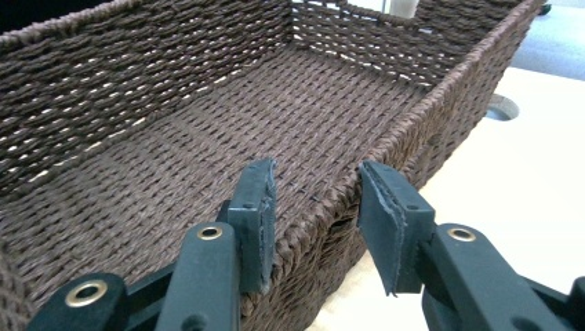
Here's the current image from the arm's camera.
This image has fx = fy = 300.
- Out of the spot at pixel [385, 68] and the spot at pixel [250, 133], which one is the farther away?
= spot at pixel [385, 68]
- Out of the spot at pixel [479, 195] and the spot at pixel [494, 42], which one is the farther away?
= spot at pixel [479, 195]
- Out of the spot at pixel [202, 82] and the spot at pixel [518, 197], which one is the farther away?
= spot at pixel [202, 82]
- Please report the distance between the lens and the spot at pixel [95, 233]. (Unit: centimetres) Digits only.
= 22.1
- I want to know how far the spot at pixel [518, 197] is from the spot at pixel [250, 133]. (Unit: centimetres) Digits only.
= 22.8
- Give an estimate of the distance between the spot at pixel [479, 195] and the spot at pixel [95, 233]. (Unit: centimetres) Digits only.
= 29.6
